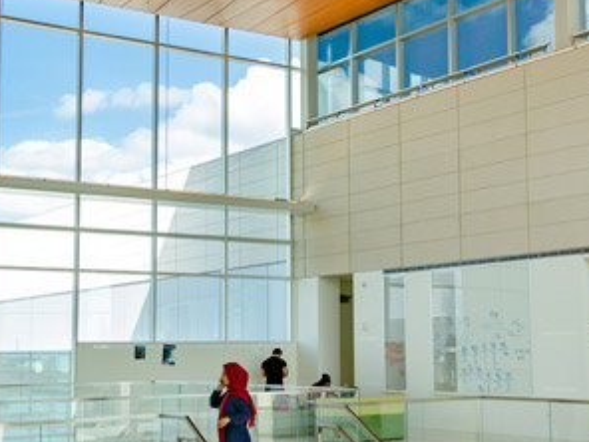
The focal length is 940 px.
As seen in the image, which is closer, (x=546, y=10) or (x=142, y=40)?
(x=546, y=10)

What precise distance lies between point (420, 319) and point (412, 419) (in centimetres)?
709

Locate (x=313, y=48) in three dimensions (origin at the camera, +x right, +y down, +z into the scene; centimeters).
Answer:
(39, -369, 2040)

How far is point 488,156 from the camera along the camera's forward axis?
1588cm

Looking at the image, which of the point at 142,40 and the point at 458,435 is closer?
the point at 458,435

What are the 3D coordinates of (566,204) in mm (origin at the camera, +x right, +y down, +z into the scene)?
(4118, -249, 14641)

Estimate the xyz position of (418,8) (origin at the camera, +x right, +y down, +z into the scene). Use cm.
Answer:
(229, -393, 1783)

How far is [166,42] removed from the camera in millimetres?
19163

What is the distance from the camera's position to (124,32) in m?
18.6

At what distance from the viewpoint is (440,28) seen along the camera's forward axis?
17.3 meters

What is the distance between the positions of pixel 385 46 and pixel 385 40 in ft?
0.39

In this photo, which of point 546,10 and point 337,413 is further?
point 546,10

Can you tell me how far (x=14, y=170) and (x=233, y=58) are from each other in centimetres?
557

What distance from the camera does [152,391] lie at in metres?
16.8

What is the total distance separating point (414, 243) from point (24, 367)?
7.43 meters

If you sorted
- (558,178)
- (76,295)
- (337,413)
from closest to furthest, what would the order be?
(337,413)
(558,178)
(76,295)

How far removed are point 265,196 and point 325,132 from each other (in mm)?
1844

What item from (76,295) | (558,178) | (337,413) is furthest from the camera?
(76,295)

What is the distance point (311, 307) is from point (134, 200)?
441 centimetres

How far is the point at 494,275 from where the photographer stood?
15.7 m

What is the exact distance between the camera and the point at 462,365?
16.2 metres

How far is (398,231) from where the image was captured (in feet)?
57.7

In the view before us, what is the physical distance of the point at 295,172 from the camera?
20164 millimetres
